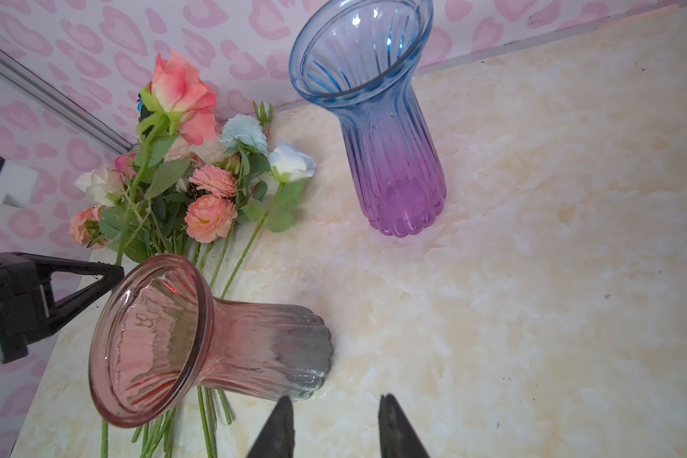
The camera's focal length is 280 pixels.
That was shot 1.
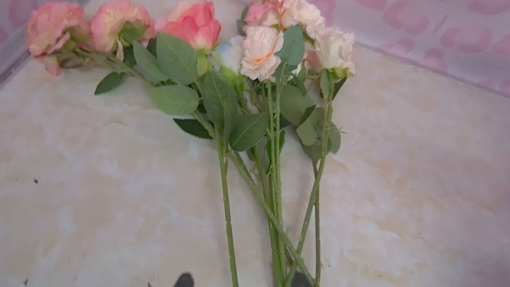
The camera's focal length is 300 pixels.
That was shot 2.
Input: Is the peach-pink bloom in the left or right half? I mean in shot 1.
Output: left
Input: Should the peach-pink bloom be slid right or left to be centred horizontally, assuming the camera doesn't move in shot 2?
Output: right
